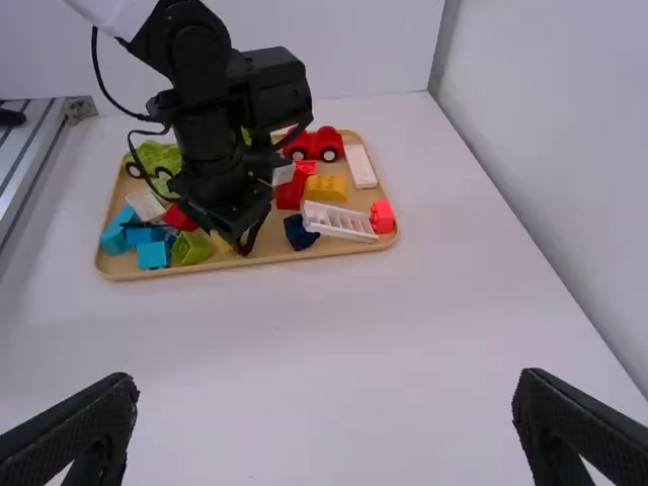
the dark blue block offset from gripper (L/R) = 3.4 centimeters left
TCP approach distance the dark blue block = 36.7 centimeters
